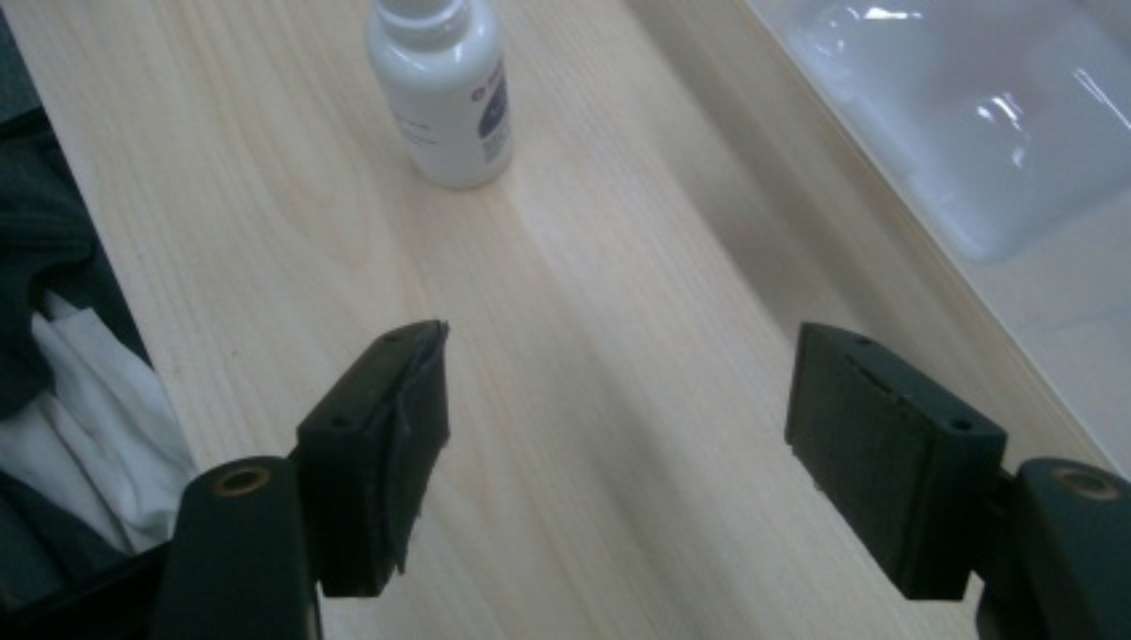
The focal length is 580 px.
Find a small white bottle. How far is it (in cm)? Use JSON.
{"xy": [433, 41], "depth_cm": 12.3}
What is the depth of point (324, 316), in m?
0.164
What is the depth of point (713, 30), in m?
0.191
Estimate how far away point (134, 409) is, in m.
0.232
